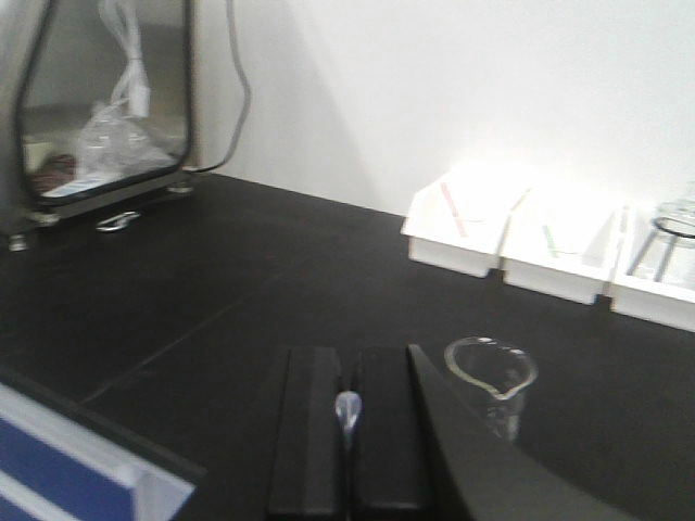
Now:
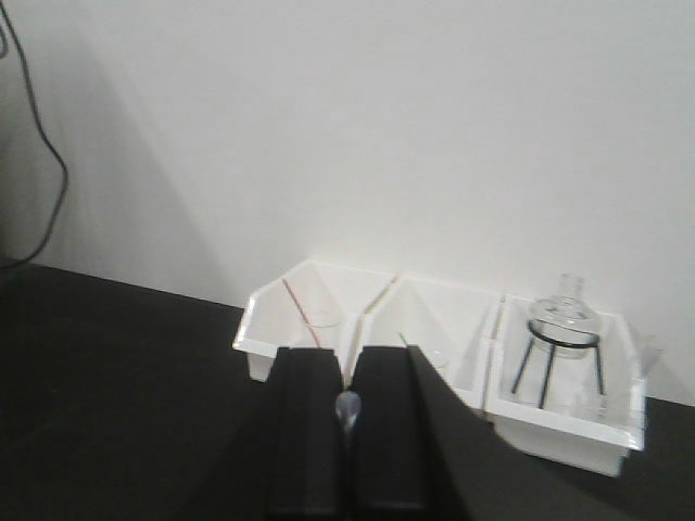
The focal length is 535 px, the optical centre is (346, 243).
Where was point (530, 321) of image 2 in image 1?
[656, 219]
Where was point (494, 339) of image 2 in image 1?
[623, 232]
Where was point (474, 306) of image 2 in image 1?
[598, 212]
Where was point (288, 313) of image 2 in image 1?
[443, 210]
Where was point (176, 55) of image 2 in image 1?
out of view
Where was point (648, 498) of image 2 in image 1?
out of view
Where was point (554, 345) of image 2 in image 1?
[676, 237]
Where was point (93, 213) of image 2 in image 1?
[268, 129]
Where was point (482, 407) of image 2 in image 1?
[611, 280]
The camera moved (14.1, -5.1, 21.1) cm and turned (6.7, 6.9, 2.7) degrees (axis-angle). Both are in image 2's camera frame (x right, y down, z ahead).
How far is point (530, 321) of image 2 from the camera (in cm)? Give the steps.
Match in image 1: (656, 219)
Lens distortion: small
With the camera's turn undone = (656, 219) rotated by (-6.7, -6.9, -2.7) degrees = (575, 269)
Parallax in y = 269 − 321 = -52 px
Pixels from centre = 269 − 243 = 26 px
Depth = (focal length × move down − pixels from centre × move ahead) / parallax = (535 × (-5.1) − 26 × 21.1) / (-52) = (-2728.5 − 548.6) / (-52) = -3277.1 / (-52) = 63.0 cm
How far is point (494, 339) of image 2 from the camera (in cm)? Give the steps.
Match in image 1: (623, 232)
Lens distortion: small
With the camera's turn undone = (623, 232) rotated by (-6.7, -6.9, -2.7) degrees = (547, 283)
Parallax in y = 283 − 339 = -56 px
Pixels from centre = 283 − 243 = 40 px
Depth = (focal length × move down − pixels from centre × move ahead) / parallax = (535 × (-5.1) − 40 × 21.1) / (-56) = (-2728.5 − 844) / (-56) = -3572.5 / (-56) = 63.8 cm
